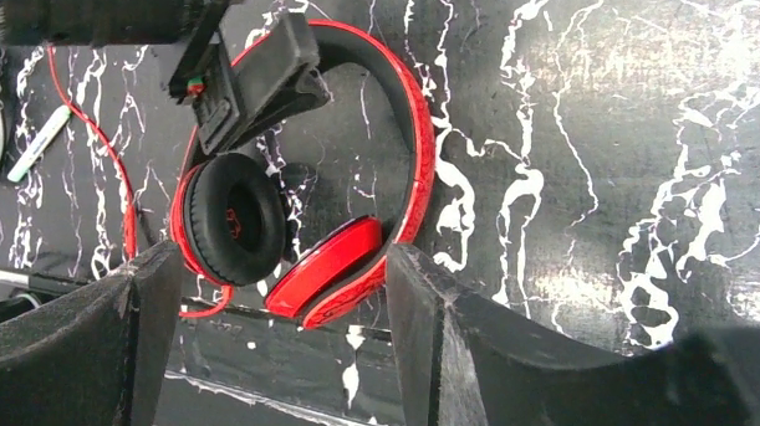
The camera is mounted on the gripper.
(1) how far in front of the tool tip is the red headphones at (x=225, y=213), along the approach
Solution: The remaining forward travel before the fingers are even with the red headphones at (x=225, y=213) is 0.129 meters.
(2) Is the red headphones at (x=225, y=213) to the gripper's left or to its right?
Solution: The red headphones at (x=225, y=213) lies to the gripper's left.
